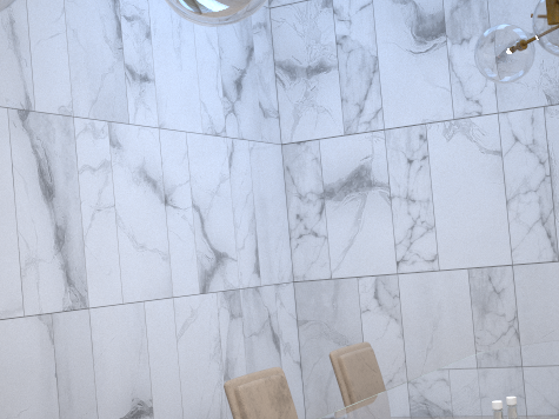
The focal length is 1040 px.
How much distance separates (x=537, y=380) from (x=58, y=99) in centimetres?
365

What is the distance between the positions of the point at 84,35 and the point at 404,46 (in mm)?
3080

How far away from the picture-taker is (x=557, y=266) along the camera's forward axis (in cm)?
835

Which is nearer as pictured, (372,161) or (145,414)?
(145,414)

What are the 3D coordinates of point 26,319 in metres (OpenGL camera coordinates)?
(-1.51, -0.65, -6.20)

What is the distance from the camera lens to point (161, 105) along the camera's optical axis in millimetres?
7761

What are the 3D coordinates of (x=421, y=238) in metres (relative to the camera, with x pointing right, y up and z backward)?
(1.21, -0.25, -8.87)

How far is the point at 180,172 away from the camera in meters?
7.90

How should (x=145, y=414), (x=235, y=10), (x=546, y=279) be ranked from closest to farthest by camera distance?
(x=235, y=10) < (x=145, y=414) < (x=546, y=279)

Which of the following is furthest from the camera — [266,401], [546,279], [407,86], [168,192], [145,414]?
[407,86]

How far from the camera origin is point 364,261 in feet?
29.9

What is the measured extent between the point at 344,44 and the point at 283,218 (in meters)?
1.63

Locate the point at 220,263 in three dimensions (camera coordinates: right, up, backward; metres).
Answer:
(-0.47, -0.43, -8.29)

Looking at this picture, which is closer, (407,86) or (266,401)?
(266,401)

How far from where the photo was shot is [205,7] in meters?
2.23

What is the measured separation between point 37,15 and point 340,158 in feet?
11.2

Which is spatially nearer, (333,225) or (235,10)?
(235,10)

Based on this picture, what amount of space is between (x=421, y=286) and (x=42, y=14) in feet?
13.1

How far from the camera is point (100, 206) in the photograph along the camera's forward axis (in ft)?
22.8

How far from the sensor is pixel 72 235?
21.9 ft

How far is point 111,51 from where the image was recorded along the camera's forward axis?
7255 mm

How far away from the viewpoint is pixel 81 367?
6.61m

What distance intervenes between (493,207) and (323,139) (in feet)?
5.45
